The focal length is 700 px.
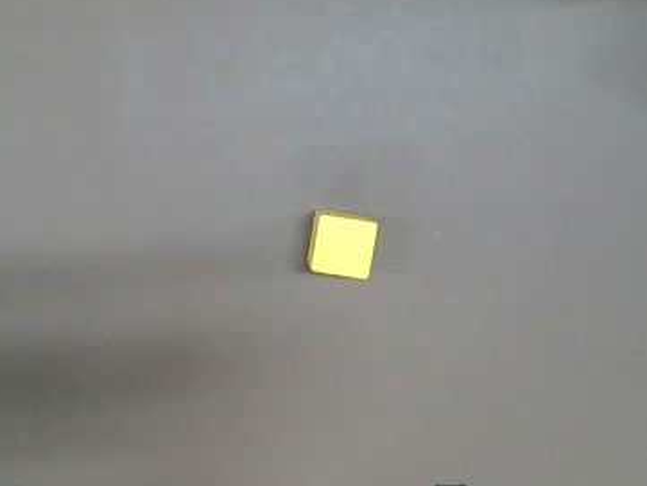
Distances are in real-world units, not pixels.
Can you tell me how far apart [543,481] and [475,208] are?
280 millimetres

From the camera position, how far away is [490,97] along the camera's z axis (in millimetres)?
630

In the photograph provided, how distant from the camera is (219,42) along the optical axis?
23.72 inches

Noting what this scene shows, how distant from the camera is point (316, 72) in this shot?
0.61 m

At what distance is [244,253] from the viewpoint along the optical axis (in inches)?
24.91

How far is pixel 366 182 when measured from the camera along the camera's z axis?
633mm

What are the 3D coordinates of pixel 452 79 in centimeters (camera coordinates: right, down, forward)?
(11.3, -14.5, 62.5)

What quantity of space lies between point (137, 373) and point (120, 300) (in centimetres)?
7.2

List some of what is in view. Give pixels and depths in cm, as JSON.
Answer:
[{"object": "yellow block", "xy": [341, 243], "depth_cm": 59.3}]

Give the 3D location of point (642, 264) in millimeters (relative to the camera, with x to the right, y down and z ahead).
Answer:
(296, 20, 666)

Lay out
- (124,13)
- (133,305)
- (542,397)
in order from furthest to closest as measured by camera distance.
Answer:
(542,397), (133,305), (124,13)

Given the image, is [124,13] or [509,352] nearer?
[124,13]

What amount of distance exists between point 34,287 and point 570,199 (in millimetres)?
498

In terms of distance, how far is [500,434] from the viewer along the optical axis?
2.232 feet

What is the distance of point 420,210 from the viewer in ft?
2.10

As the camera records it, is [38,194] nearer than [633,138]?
Yes

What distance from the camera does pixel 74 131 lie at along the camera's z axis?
603 millimetres

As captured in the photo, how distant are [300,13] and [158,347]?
12.88 inches
